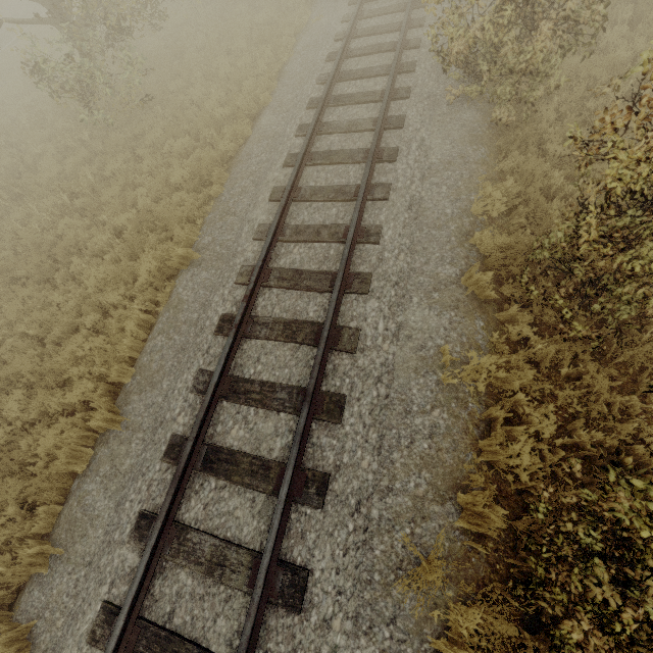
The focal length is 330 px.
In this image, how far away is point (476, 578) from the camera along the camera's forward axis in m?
3.76

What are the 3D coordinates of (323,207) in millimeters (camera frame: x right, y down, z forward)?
(-50, -2337, 6418)

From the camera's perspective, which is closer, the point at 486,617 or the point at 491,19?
the point at 486,617

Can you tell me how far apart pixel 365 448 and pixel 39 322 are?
7.51 m

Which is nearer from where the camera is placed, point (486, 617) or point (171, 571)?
point (486, 617)

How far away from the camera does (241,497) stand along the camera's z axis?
14.2ft

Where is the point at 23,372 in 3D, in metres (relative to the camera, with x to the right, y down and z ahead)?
(-5.91, 0.91, 6.38)

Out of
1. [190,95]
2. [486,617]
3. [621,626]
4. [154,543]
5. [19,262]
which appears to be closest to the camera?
[621,626]

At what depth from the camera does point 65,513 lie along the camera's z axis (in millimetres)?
5047

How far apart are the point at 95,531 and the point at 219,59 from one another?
1342 cm

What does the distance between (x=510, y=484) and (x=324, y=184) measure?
607 cm

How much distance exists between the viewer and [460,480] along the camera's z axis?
408 centimetres

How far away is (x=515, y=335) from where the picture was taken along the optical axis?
5023mm

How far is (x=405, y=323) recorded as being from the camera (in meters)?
5.07

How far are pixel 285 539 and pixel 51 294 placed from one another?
7.79 metres

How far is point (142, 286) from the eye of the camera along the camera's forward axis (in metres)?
7.46

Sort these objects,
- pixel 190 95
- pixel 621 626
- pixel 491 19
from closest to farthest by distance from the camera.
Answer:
pixel 621 626, pixel 491 19, pixel 190 95

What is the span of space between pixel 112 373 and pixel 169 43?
14579 mm

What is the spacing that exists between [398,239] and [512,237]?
1757 millimetres

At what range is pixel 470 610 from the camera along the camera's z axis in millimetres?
3457

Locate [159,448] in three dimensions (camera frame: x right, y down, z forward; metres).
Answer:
(-2.51, 1.84, 4.91)

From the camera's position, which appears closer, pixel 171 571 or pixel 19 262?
pixel 171 571

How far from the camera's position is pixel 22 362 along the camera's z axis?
654 cm
